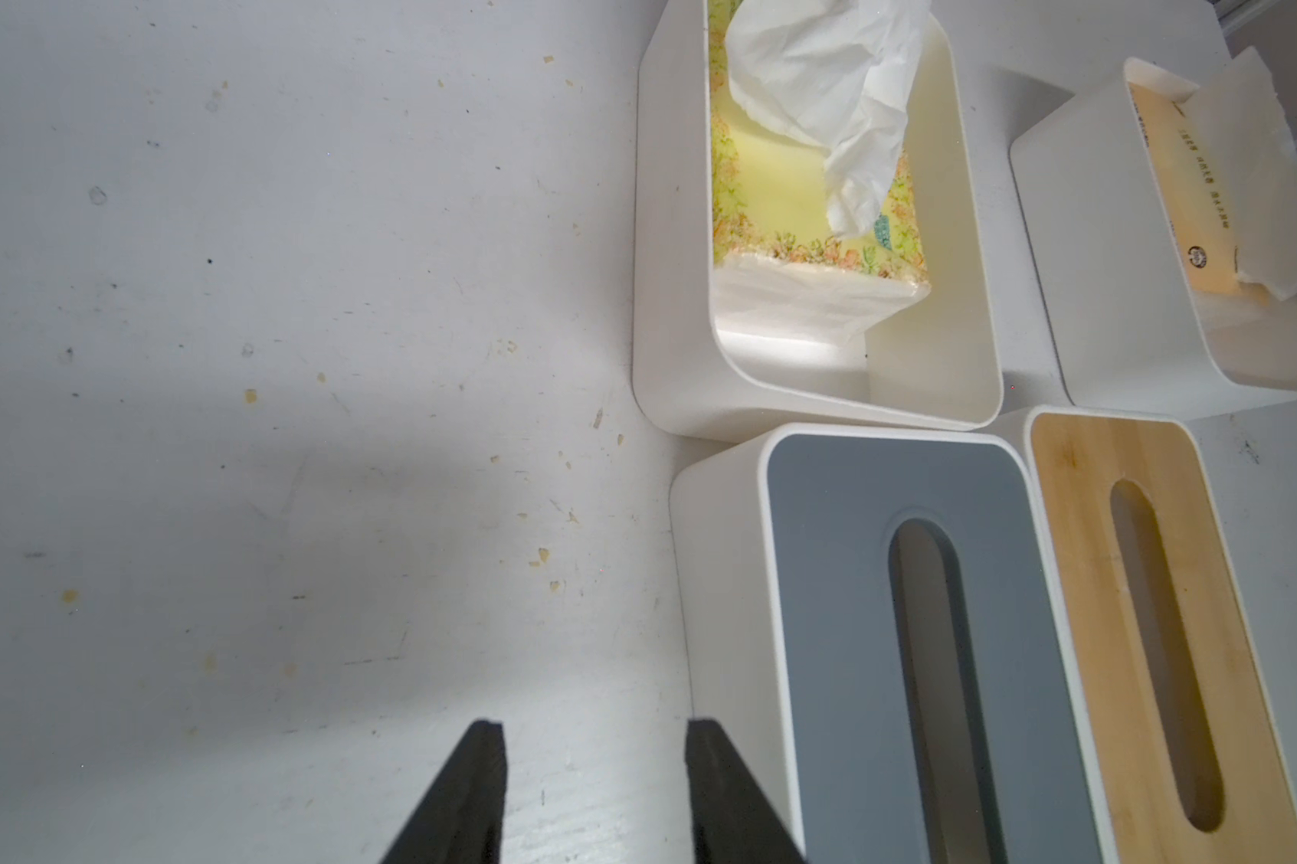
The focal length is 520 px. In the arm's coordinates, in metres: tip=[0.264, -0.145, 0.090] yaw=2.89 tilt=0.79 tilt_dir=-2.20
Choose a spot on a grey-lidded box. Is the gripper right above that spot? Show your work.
Grey-lidded box: at (829, 557)
Where the gripper would land: (514, 676)
Offset right in the picture ≈ 0.078 m
Offset up in the picture ≈ 0.034 m
Picture right, in the arm's axes = (cos(yaw), sin(yaw)) = (cos(2.89), sin(2.89)) = (-0.969, 0.249)
Picture up, in the arm's axes = (-sin(yaw), cos(yaw)) = (-0.249, -0.969)
Move = offset right × picture right + offset up × picture up = 0.078 × (-0.969, 0.249) + 0.034 × (-0.249, -0.969) = (-0.084, -0.014) m
Goal = tip + move = (0.264, -0.145) + (-0.084, -0.014) = (0.180, -0.159) m
Length of the move = √((-0.084)² + (-0.014)²) = 0.085 m
Lined up (within 0.02 m)? 0.085 ≥ 0.02, so no
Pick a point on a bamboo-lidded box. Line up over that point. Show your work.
Bamboo-lidded box: at (1083, 494)
Where the gripper would land: (514, 676)
Offset right in the picture ≈ 0.206 m
Offset up in the picture ≈ 0.058 m
Picture right, in the arm's axes = (cos(yaw), sin(yaw)) = (cos(2.89), sin(2.89)) = (-0.969, 0.249)
Picture up, in the arm's axes = (-sin(yaw), cos(yaw)) = (-0.249, -0.969)
Move = offset right × picture right + offset up × picture up = 0.206 × (-0.969, 0.249) + 0.058 × (-0.249, -0.969) = (-0.214, -0.005) m
Goal = tip + move = (0.264, -0.145) + (-0.214, -0.005) = (0.050, -0.150) m
Length of the move = √((-0.214)² + (-0.005)²) = 0.214 m
Lined up before moving (within 0.02 m)? 0.214 ≥ 0.02, so no
